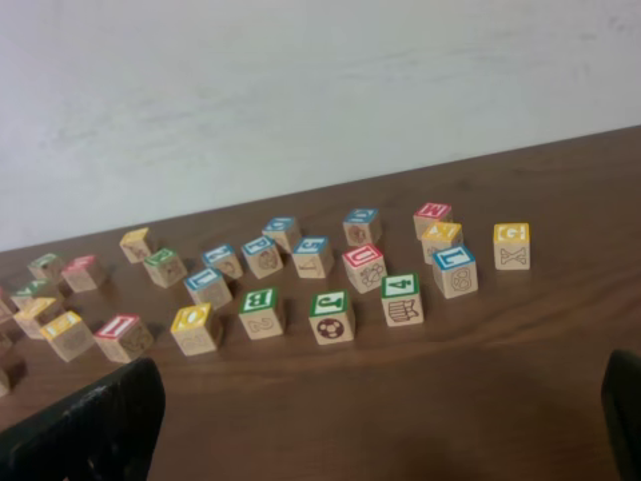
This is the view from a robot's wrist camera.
**Question:** If this image were projected onto a thin screen and watched from in front of the screen, would the block @ column 262, row 307 appear to the left or right of the wooden cube @ column 122, row 338?
**Answer:** right

**Question:** If this image were projected onto a thin translucent screen, which side of the block @ column 262, row 307 would the wooden cube @ column 122, row 338 seem to be on, left or right, to someone standing beside the projector?
**Answer:** left

